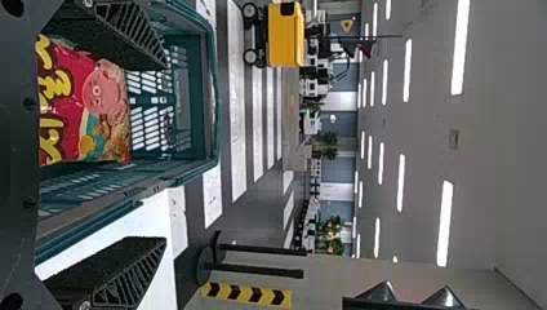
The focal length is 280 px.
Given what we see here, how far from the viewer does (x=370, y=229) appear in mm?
9284

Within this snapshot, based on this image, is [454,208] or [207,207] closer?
[207,207]

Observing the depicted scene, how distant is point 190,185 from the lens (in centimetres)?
221.7

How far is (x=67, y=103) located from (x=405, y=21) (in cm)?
715.0

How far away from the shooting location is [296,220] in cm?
955.0

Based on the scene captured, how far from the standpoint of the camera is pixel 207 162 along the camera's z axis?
40.0cm

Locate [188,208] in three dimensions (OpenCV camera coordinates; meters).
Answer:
(-0.665, 0.431, 2.195)

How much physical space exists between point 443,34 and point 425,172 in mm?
2161

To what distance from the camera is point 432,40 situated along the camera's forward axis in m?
4.50

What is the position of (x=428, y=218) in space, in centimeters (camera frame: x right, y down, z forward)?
(245.0, 103.0, 438.8)

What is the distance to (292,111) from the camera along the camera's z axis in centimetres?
722.5

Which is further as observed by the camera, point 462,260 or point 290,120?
point 290,120

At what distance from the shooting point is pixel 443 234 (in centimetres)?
381.8

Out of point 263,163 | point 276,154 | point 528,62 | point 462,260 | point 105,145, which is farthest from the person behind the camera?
point 276,154

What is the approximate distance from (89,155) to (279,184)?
232.19 inches

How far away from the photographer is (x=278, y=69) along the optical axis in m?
5.73

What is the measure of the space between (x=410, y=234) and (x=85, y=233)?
595.0cm

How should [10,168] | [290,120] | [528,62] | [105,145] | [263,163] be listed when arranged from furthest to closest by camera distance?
[290,120] → [263,163] → [528,62] → [105,145] → [10,168]

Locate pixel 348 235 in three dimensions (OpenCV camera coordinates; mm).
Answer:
(3672, 4004, 13628)

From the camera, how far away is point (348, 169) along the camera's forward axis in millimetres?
13894

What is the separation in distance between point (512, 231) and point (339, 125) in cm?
1150.9

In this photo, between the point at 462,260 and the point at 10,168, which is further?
the point at 462,260

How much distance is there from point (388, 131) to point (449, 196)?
4.02 metres
